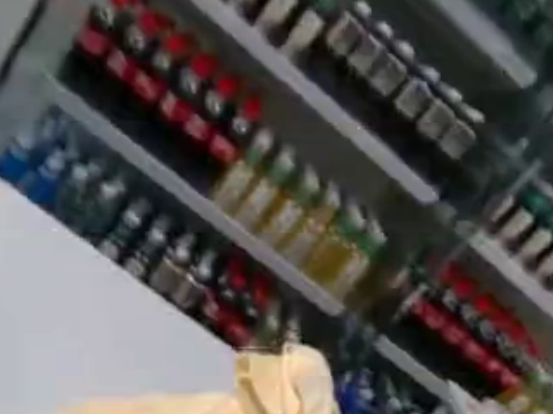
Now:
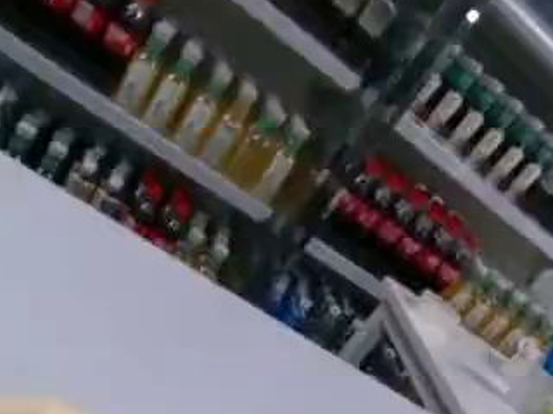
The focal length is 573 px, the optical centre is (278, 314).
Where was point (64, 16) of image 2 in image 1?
[178, 127]
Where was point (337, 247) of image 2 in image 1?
[403, 345]
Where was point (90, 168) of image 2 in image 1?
[183, 256]
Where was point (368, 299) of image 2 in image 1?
[429, 398]
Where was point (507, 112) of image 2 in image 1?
out of view
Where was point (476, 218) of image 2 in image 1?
[538, 325]
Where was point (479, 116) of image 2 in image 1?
[548, 234]
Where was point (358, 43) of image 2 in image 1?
[438, 163]
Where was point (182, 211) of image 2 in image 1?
[261, 300]
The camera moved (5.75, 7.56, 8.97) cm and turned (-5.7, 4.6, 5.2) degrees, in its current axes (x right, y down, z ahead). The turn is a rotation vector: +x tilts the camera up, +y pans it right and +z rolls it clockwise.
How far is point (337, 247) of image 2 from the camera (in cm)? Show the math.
Match in image 1: (403, 345)
Lens distortion: small
Corrected for the turn = (403, 345) rotated by (5.7, -4.6, -5.2) degrees = (355, 279)
Parallax in y = 279 - 247 = 32 px
Pixels from centre = 279 - 314 = -35 px
Depth = (focal length · move down - pixels from centre · move ahead) / parallax = (573 · 7.56 - (-35) · 8.97) / 32 = (4331.88 - (-313.95)) / 32 = 4645.83 / 32 = 145.2 cm
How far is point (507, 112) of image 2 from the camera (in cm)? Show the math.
Match in image 1: out of view, so can't triangulate
Depth by eye ≈ 138.9 cm
